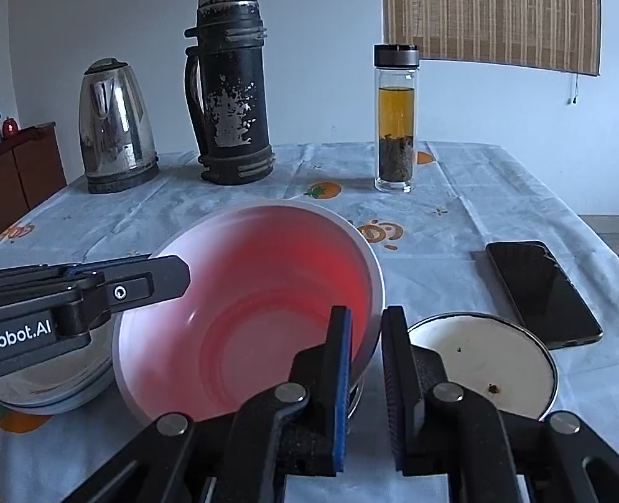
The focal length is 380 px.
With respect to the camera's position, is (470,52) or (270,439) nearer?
(270,439)

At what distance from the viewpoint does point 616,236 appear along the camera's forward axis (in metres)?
1.767

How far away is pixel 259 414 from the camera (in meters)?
0.076

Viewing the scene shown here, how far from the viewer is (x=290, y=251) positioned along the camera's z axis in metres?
0.177

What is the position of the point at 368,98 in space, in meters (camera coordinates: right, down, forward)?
(0.275, -0.740, 1.726)

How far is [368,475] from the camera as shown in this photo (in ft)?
0.661

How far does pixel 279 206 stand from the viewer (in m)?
0.170

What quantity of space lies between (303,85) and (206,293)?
1.766 meters

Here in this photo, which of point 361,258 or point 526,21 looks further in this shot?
point 526,21

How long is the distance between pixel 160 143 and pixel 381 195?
71.94 inches

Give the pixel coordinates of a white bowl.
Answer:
(46, 388)

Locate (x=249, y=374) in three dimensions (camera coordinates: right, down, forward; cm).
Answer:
(-2.8, 5.6, 16.8)

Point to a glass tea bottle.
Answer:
[396, 120]

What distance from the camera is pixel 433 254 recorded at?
0.402m

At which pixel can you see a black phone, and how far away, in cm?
[540,294], 31.1 cm

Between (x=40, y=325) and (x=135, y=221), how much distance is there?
0.487 m

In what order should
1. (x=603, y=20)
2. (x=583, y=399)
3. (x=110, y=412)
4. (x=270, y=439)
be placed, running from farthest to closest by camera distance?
1. (x=603, y=20)
2. (x=110, y=412)
3. (x=583, y=399)
4. (x=270, y=439)

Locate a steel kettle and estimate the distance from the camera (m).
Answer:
(114,129), 0.623 m

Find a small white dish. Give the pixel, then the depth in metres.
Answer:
(488, 369), 0.245 metres

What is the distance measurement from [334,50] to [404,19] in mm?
377

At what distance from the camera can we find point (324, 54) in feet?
5.408

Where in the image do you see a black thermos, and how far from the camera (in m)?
[229,89], 0.550 m

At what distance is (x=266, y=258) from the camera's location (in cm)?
18.2
